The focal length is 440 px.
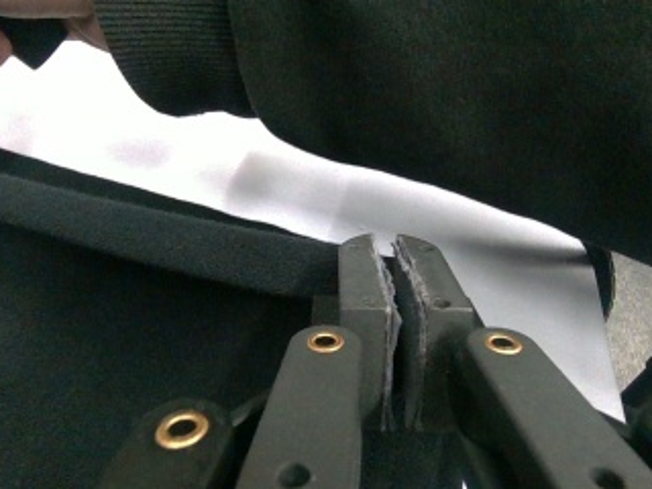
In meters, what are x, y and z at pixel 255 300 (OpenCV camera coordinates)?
(-0.029, 0.023, 0.186)

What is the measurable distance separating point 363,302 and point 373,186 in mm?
160

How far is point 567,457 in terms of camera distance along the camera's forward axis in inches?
1.93

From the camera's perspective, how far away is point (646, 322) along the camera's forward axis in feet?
3.402

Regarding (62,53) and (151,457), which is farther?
(62,53)

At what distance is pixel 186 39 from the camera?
0.428 feet

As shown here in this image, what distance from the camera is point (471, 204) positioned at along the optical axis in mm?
237

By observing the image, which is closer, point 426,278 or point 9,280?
point 426,278

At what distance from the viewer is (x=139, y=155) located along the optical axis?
23.0 centimetres

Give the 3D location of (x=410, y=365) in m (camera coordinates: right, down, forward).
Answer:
(0.017, 0.024, 0.087)

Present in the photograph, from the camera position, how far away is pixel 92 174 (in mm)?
217

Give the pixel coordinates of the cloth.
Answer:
[121,216]

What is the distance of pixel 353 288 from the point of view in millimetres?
91

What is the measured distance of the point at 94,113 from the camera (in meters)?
0.246

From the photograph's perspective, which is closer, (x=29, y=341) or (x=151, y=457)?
(x=151, y=457)

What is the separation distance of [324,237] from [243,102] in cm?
7.9

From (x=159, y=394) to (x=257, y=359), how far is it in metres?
0.036

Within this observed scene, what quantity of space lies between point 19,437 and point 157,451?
12.9 cm
